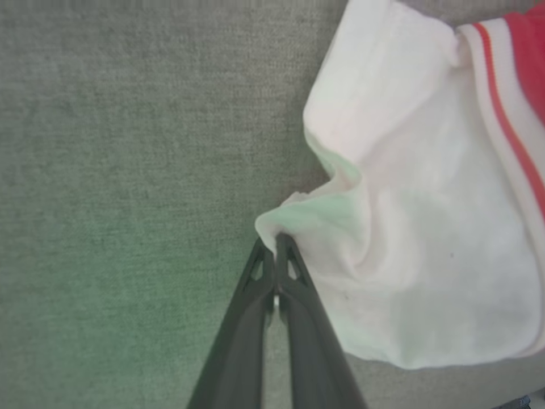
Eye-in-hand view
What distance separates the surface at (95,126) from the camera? 8.2 centimetres
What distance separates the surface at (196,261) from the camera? 9.9 centimetres
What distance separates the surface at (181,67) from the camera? 8.4 centimetres
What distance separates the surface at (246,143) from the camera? 9.2 centimetres
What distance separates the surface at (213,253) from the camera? 9.9 centimetres
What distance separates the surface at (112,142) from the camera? 8.4 centimetres
